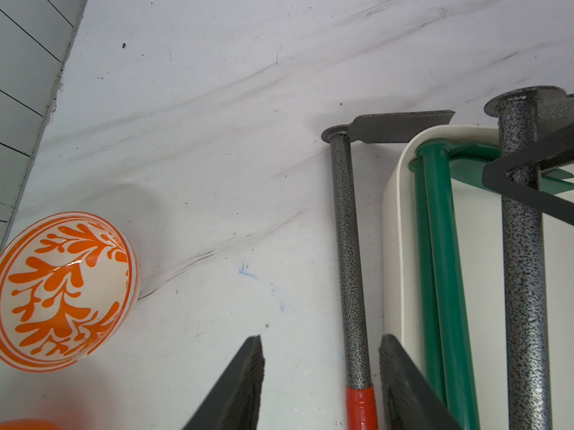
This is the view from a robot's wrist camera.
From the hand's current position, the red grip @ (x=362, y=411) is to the right.
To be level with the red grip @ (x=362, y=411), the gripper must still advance 63 millimetres.
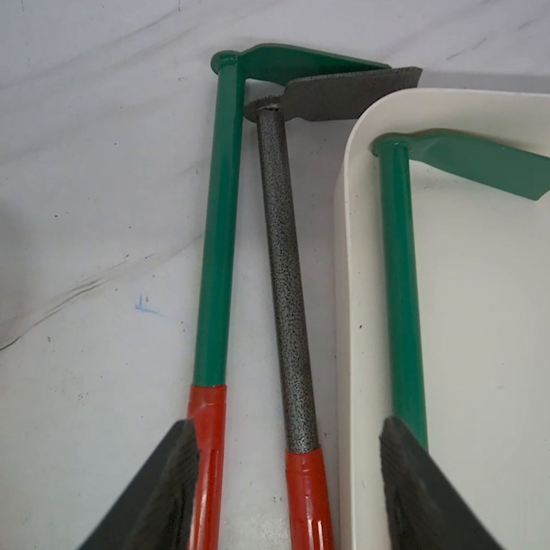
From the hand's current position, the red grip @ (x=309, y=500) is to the right.
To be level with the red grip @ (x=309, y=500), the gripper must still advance 70 millimetres.
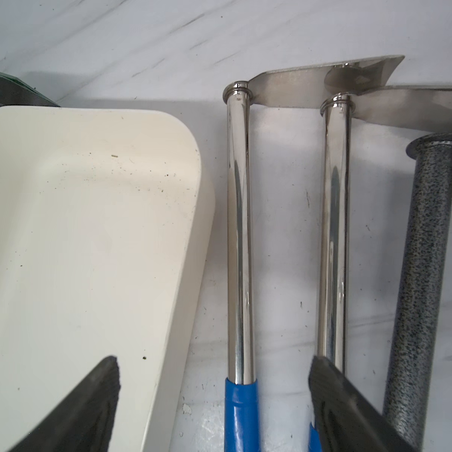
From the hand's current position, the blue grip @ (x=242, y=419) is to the right.
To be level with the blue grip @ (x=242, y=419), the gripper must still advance 46 millimetres.
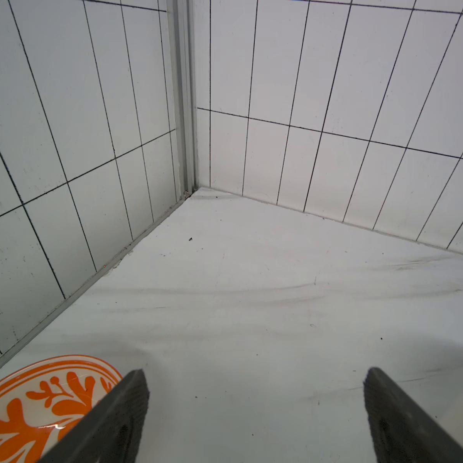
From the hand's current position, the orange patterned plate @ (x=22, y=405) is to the left.
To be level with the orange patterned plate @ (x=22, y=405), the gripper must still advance 45 millimetres.
